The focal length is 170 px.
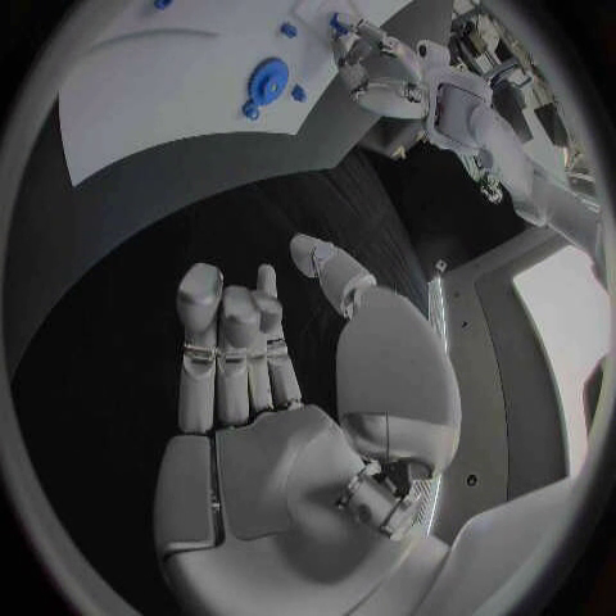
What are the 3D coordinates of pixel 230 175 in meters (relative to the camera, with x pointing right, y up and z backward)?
(-0.143, 0.210, -0.286)

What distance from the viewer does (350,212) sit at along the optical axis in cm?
142.3

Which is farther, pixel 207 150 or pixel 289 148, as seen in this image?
pixel 289 148

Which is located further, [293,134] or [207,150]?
[293,134]

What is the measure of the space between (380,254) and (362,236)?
32.9 centimetres

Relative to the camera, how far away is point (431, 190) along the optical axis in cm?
197.1

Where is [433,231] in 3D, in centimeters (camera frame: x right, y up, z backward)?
(212.2, 98.9, -223.3)

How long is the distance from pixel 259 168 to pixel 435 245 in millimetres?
3087

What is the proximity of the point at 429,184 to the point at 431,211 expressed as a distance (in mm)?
347

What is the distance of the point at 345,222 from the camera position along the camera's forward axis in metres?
1.335

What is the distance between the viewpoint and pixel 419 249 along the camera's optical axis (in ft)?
8.091

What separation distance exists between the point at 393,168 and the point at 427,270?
149.4 cm

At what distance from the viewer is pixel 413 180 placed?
203.7 cm

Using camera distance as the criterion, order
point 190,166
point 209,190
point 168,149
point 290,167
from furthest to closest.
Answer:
point 290,167, point 209,190, point 190,166, point 168,149

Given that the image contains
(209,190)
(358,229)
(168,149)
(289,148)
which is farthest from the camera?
(358,229)

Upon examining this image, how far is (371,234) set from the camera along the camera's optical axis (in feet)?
5.270

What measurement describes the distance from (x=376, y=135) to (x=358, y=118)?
898 millimetres

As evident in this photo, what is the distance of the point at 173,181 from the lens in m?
0.188

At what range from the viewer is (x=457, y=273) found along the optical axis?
87.70 inches

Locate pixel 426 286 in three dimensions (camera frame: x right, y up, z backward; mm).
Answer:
(2258, 301, -2662)

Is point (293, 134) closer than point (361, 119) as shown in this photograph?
Yes

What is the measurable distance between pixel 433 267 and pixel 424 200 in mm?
938

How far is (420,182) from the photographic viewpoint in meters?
2.008
